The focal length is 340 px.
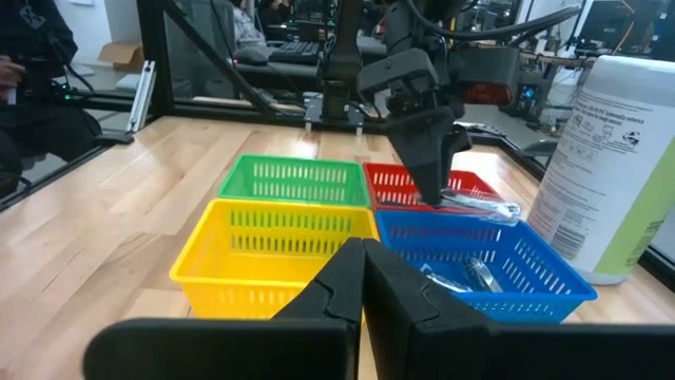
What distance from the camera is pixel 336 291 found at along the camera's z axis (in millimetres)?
69

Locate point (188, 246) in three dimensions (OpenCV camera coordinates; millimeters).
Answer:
(-111, 41, 259)

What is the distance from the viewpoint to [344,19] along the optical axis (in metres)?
0.604

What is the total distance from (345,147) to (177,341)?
629mm

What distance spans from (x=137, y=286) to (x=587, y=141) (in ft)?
1.402

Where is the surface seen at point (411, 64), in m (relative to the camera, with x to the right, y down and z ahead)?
(0.054, -0.090, 0.240)

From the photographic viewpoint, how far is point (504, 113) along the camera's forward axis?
4.860m

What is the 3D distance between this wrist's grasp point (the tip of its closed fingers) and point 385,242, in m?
0.182

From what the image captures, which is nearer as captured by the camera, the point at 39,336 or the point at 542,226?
the point at 39,336

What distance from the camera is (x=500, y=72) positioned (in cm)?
27.6

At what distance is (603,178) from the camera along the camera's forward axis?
12.20 inches

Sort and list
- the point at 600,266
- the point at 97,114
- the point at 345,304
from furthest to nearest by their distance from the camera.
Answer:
the point at 97,114
the point at 600,266
the point at 345,304

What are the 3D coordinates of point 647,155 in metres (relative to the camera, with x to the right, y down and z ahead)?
(0.266, -0.031, 0.287)

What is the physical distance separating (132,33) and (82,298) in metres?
5.512

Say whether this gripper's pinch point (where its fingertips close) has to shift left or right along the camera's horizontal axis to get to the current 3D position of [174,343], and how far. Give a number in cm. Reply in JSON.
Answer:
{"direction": "left", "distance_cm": 2.6}

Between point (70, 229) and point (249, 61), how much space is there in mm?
797

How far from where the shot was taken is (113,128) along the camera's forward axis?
0.637m

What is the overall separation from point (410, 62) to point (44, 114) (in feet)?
2.610

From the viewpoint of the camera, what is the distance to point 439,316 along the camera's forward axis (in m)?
0.060

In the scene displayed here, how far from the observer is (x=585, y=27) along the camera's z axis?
12.376 feet

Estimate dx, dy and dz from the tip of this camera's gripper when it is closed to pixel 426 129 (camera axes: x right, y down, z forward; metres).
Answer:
(0.067, -0.072, 0.178)

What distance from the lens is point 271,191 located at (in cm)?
43.8

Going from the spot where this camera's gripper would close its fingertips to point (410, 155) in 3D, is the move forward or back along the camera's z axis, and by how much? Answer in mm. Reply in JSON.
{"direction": "forward", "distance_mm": 188}

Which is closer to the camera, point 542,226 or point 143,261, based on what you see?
point 143,261

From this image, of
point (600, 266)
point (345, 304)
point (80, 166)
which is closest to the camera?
point (345, 304)

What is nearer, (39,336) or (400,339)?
(400,339)

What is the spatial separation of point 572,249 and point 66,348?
0.444 metres
